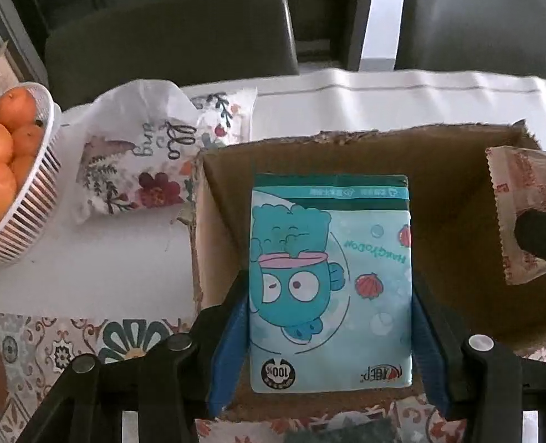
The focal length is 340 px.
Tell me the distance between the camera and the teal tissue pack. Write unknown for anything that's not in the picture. 10.0 centimetres
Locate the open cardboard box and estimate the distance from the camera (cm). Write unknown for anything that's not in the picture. (444, 170), 22.3 centimetres
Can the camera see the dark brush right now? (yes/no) No
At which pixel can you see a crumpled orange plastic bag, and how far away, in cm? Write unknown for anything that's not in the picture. unknown
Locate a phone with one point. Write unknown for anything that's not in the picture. unknown
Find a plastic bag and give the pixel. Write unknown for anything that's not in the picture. (149, 147)
